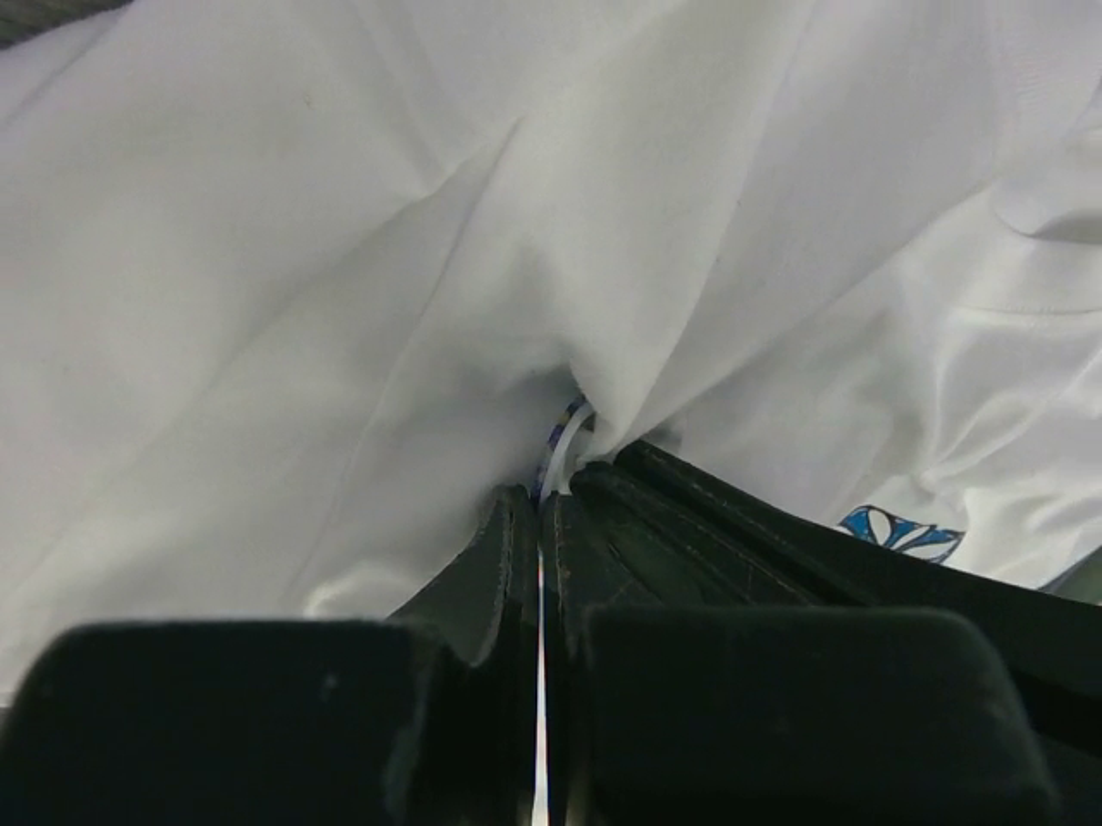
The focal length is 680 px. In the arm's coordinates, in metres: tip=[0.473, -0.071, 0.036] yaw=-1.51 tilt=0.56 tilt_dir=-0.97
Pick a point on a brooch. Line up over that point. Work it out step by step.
Brooch: pixel (563, 444)
Spot straight below the gripper: (510, 465)
Offset right in the image ≈ 0.010 m
Offset up in the image ≈ 0.007 m
Image right, in the arm's axes = (cos(yaw), sin(yaw)) = (cos(-1.51), sin(-1.51)) = (0.061, -0.998)
Image up, in the arm's axes = (-sin(yaw), cos(yaw)) = (0.998, 0.061)
Move = offset right × image right + offset up × image up = 0.010 × (0.061, -0.998) + 0.007 × (0.998, 0.061) = (0.008, -0.010) m
Target = tip + move = (0.473, -0.071) + (0.008, -0.010) = (0.481, -0.081) m
Length of the move = √(0.008² + (-0.010)²) = 0.013 m
Lined up before the move (within 0.02 m)? 0.013 < 0.02, so yes
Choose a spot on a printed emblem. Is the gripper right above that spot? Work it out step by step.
Printed emblem: pixel (899, 530)
Spot straight below the gripper: (510, 465)
Offset right in the image ≈ 0.168 m
Offset up in the image ≈ -0.091 m
Image right, in the arm's axes = (cos(yaw), sin(yaw)) = (cos(-1.51), sin(-1.51)) = (0.061, -0.998)
Image up, in the arm's axes = (-sin(yaw), cos(yaw)) = (0.998, 0.061)
Move = offset right × image right + offset up × image up = 0.168 × (0.061, -0.998) + (-0.091) × (0.998, 0.061) = (-0.081, -0.173) m
Target = tip + move = (0.473, -0.071) + (-0.081, -0.173) = (0.392, -0.244) m
Length of the move = √((-0.081)² + (-0.173)²) = 0.191 m
Lined up (within 0.02 m)? 0.191 ≥ 0.02, so no
